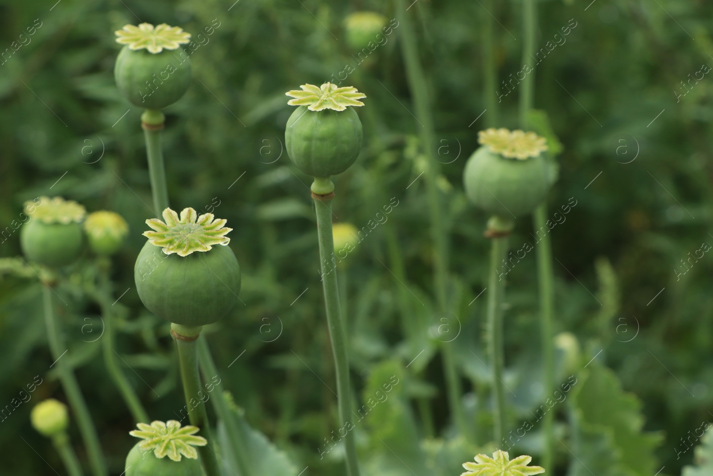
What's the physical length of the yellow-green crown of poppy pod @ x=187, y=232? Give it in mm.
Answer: approximately 36 mm
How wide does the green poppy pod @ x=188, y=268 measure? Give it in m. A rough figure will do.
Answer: approximately 0.04 m
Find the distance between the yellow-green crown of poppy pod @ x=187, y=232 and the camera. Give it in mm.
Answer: approximately 455 mm
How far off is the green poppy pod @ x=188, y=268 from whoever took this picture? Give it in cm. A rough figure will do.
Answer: approximately 45 cm
